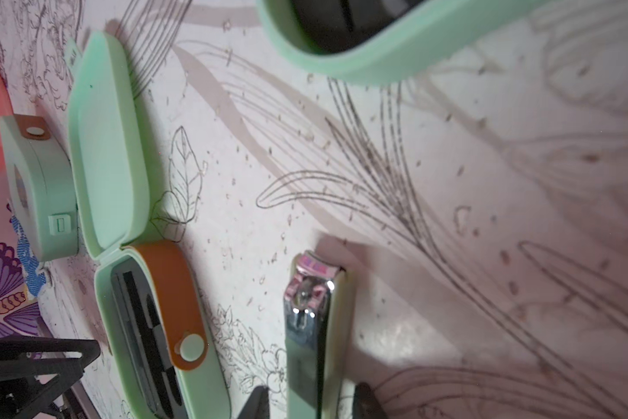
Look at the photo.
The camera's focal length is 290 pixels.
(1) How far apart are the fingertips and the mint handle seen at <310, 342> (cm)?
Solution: 2.2 cm
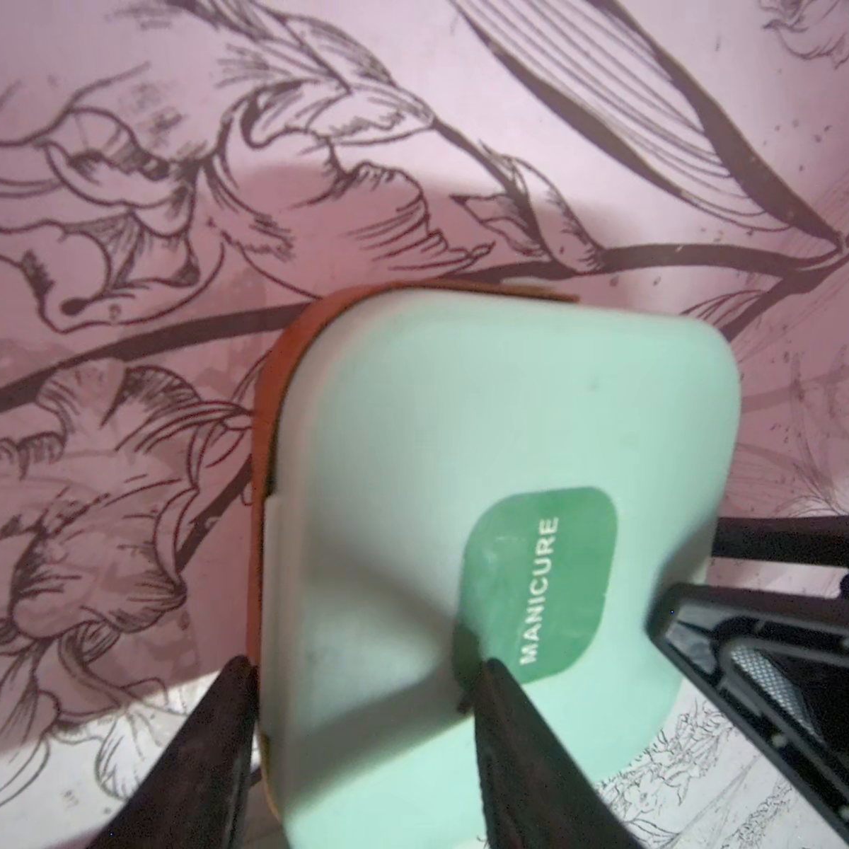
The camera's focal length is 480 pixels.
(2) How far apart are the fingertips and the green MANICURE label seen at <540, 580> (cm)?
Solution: 4.0 cm
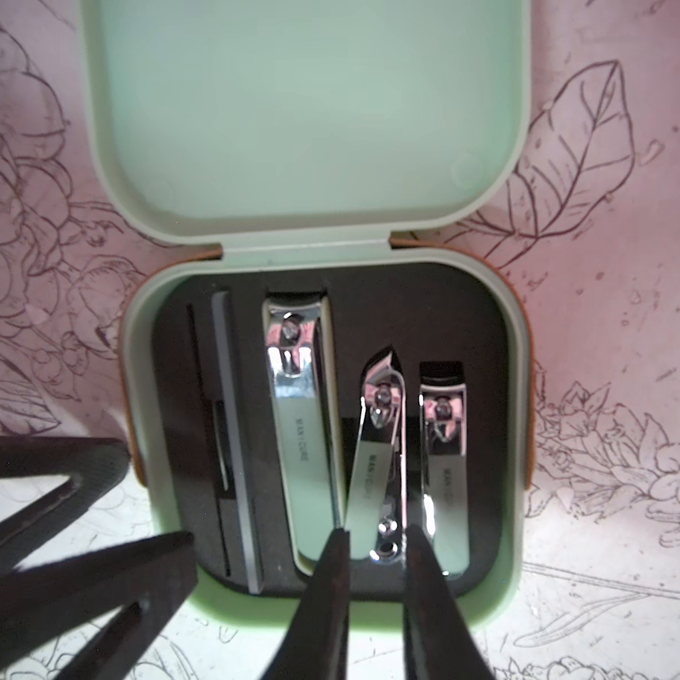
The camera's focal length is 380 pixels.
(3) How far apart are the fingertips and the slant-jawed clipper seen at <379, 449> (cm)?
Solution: 2.4 cm
